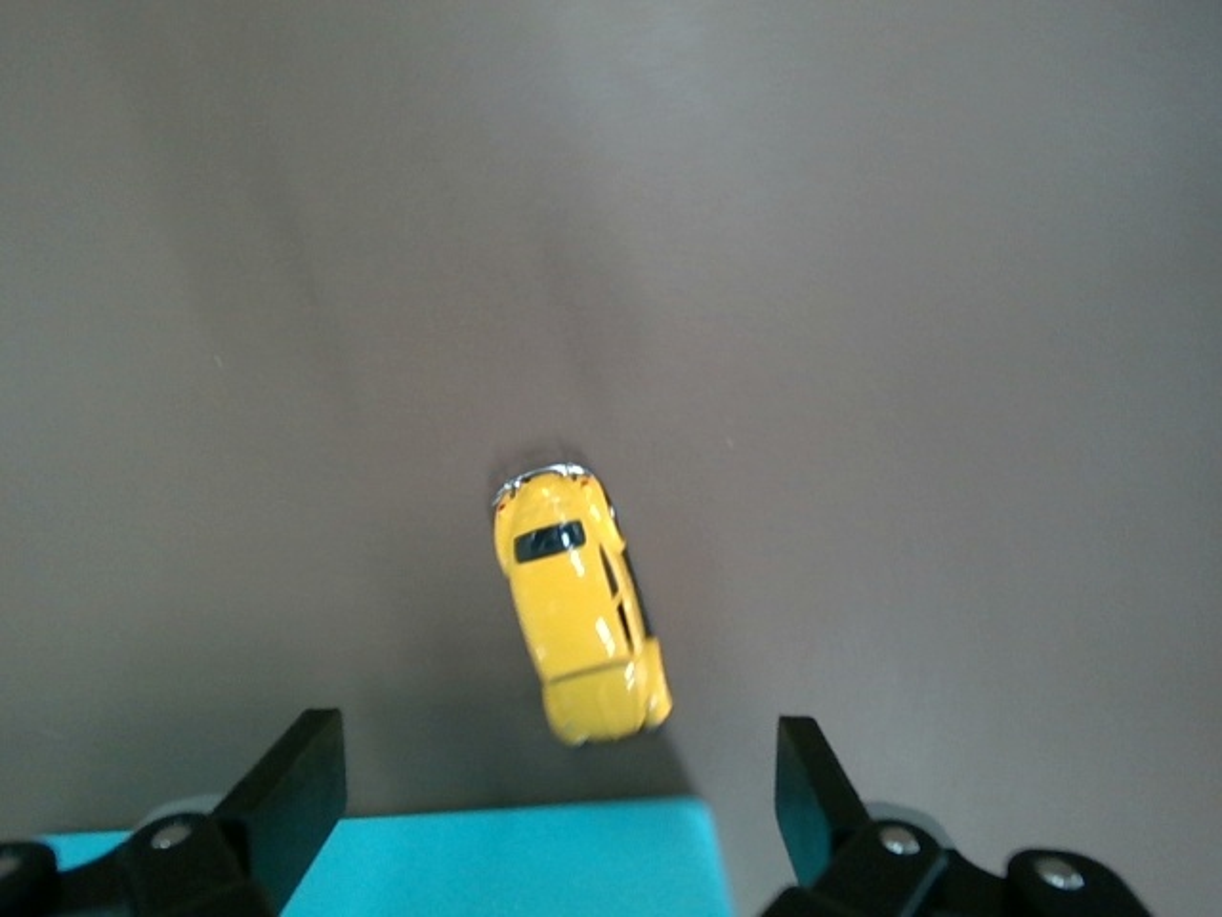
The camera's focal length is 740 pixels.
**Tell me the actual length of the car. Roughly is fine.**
about 11 cm

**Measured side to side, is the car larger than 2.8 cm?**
yes

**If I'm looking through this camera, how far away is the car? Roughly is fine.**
about 26 cm

